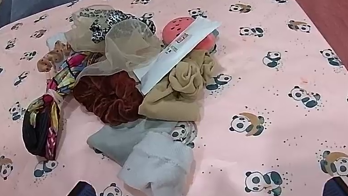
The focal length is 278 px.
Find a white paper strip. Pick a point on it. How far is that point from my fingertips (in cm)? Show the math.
Where the fingertips would meet: at (207, 172), depth ~ 13.1 cm
White paper strip: at (180, 55), depth ~ 29.9 cm
Ahead = object depth - fingertip depth = 29.9 - 13.1 = 16.8 cm
Right of the fingertips ~ -2.9 cm
Down from the fingertips ~ -8.3 cm
Straight-line distance = sqrt(ahead**2 + right**2 + down**2) = sqrt(16.8**2 + (-2.9)**2 + (-8.3)**2) = 19.0 cm
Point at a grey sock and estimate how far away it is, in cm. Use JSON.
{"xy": [157, 163], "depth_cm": 22.7}
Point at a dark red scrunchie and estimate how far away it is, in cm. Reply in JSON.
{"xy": [107, 95], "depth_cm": 29.4}
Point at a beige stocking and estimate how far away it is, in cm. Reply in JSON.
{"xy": [180, 87], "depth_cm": 28.1}
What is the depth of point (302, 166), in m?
0.255
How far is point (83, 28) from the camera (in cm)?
31.3
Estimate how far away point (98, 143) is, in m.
0.280
